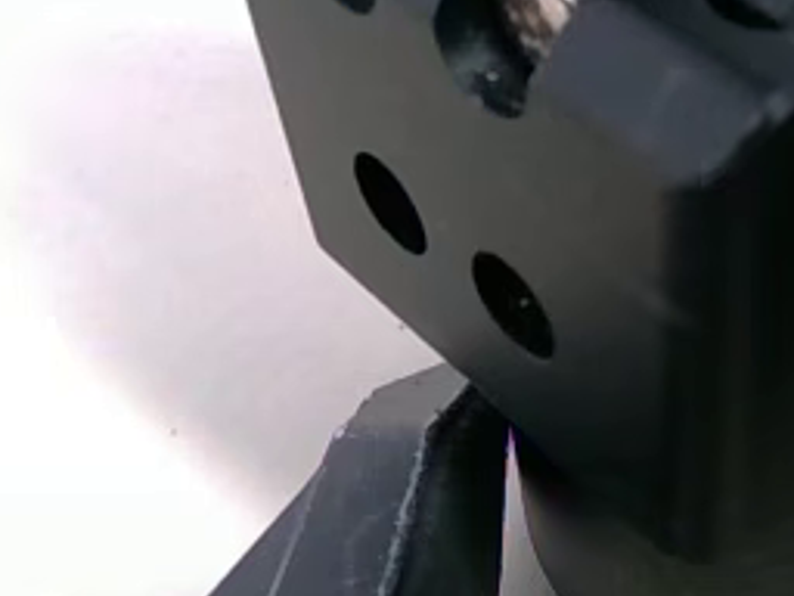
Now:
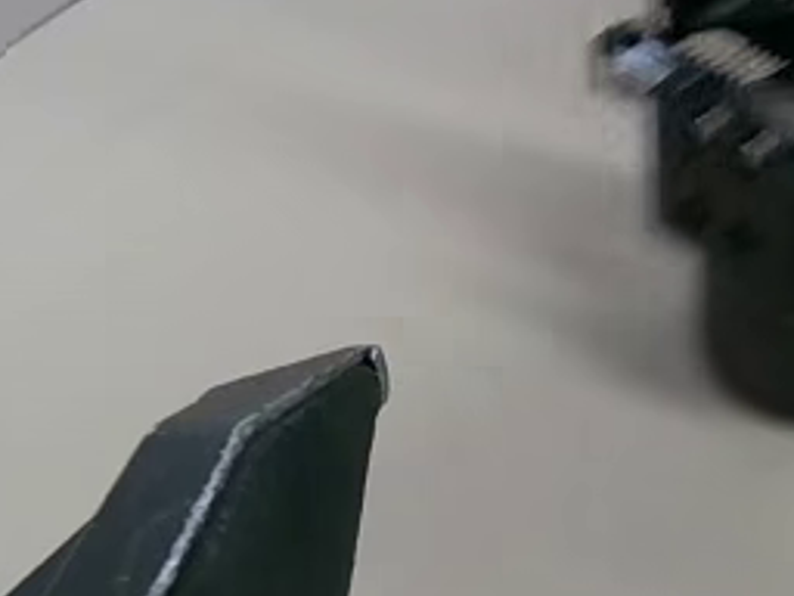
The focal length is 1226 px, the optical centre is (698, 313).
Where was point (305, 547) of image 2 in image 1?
on the gripper
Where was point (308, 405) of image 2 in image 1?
on the gripper
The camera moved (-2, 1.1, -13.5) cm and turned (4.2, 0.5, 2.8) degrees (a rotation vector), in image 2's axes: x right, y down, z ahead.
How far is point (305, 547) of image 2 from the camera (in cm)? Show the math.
Same point in image 1: it moves with the camera, so can't triangulate
Depth ≈ 8.1 cm
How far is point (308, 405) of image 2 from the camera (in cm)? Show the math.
Same point in image 1: it moves with the camera, so can't triangulate
Depth ≈ 8.1 cm
